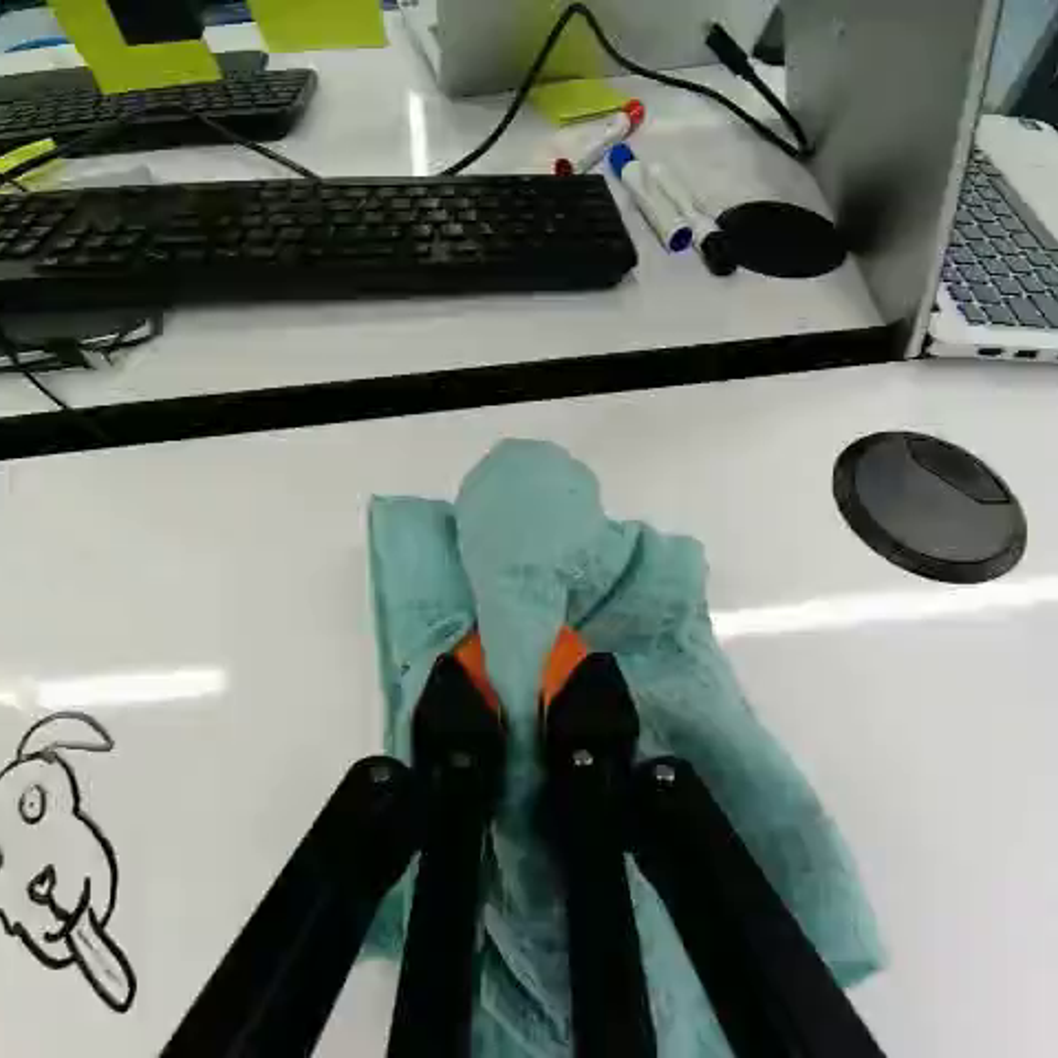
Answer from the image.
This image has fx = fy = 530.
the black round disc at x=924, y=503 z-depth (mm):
257
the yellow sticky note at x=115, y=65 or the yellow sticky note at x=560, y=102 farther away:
yellow sticky note at x=560, y=102
